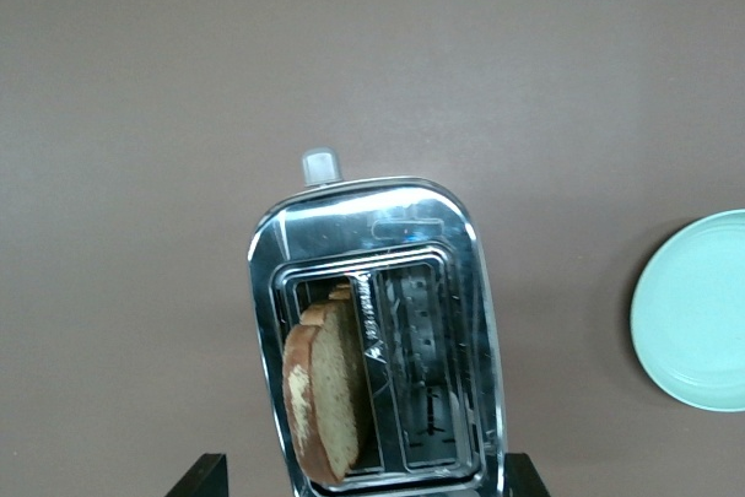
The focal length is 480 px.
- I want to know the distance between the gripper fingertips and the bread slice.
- 12.4 centimetres
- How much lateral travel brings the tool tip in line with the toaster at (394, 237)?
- 0.9 centimetres right
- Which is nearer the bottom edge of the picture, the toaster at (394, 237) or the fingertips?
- the fingertips
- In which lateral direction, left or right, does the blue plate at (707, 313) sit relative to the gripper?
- right
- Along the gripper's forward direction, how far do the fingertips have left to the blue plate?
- 30.7 centimetres
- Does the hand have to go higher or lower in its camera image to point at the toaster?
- up
